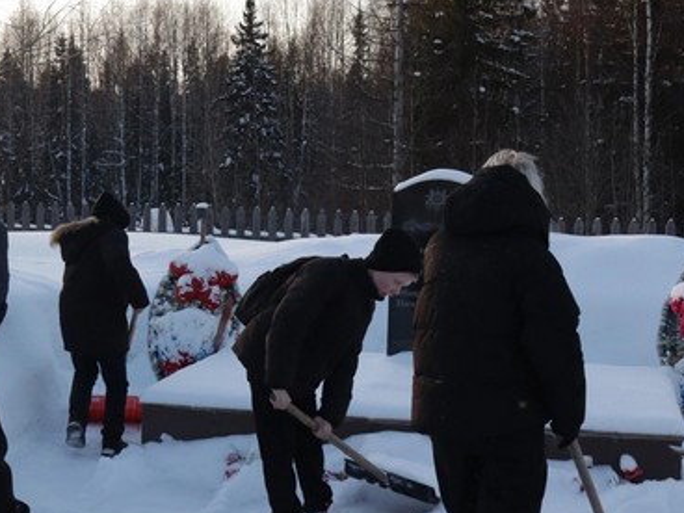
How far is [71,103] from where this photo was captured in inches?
1838

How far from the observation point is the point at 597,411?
6833 millimetres

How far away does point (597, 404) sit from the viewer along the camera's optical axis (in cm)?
706

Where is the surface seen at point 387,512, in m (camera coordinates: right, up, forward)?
(0.23, -1.30, 5.93)

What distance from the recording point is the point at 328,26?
171ft

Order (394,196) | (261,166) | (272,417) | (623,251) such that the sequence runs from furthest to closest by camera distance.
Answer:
(261,166), (623,251), (394,196), (272,417)

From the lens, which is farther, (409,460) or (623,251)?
(623,251)

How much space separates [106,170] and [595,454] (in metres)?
41.6

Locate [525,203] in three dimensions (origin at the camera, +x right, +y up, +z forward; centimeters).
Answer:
(54, 16, 353)

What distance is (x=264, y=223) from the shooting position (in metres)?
21.3

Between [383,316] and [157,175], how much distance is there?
35.4 metres

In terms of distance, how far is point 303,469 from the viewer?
5.37 metres

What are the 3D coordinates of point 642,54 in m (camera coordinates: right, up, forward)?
(7.65, 5.20, 31.09)

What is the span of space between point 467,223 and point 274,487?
2180 mm

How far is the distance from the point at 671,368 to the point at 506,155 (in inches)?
209

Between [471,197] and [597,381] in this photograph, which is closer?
[471,197]

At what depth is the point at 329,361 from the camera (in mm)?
5052

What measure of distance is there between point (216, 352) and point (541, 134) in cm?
2807

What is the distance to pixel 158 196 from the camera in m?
46.1

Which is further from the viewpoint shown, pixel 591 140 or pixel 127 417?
pixel 591 140

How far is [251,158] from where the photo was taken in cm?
4310

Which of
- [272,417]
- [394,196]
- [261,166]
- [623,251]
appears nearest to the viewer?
[272,417]

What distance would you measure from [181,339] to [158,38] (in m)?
45.3
